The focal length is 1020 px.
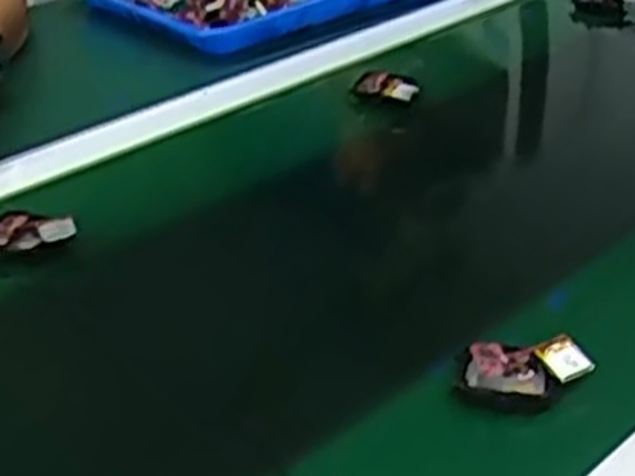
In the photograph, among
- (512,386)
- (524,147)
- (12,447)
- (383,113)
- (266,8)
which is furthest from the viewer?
(524,147)

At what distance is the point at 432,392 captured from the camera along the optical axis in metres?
0.457

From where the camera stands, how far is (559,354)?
45.9 centimetres

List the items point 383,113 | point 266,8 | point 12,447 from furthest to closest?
point 12,447
point 266,8
point 383,113

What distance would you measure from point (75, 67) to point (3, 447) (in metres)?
0.585

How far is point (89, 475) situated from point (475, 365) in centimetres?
98.1

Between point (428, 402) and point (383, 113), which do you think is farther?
point (383, 113)

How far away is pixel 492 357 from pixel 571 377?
0.120 ft

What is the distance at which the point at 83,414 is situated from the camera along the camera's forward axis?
4.392 feet

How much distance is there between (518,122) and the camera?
2.519 meters

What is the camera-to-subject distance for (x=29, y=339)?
1.329 metres

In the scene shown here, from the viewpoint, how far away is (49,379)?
52.94 inches

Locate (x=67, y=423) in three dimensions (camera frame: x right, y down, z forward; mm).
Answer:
(-319, 238, 1322)

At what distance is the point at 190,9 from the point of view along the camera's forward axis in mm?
834

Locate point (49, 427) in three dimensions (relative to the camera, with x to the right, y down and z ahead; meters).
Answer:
(-0.340, 0.242, 1.311)

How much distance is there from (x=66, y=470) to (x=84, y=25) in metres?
0.628

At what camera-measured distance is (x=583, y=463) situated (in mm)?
420

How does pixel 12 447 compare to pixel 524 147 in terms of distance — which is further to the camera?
pixel 524 147

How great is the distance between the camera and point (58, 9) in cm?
99.1

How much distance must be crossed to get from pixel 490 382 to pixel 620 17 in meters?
0.548

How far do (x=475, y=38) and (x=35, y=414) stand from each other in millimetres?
1390

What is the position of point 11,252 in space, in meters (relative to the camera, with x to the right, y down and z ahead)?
(-0.170, 0.008, 0.578)
